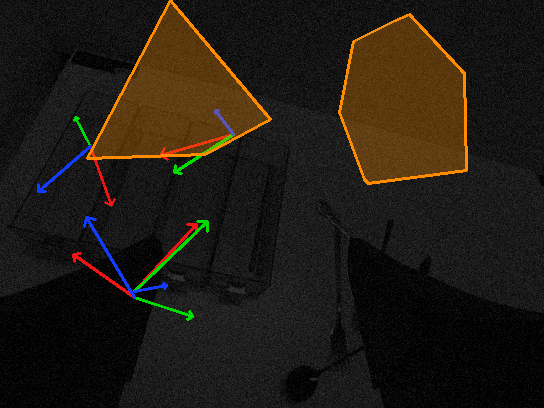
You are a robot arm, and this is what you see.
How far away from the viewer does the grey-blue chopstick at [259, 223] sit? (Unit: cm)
52.4cm
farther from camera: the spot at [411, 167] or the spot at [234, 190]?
The spot at [411, 167]
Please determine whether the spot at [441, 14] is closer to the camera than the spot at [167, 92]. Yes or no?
Yes
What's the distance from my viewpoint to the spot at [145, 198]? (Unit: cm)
49.8cm
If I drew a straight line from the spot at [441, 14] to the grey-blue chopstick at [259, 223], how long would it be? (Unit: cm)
39.7cm
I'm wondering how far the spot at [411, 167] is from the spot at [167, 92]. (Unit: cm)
48.4cm
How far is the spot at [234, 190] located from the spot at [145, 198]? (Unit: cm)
13.6cm
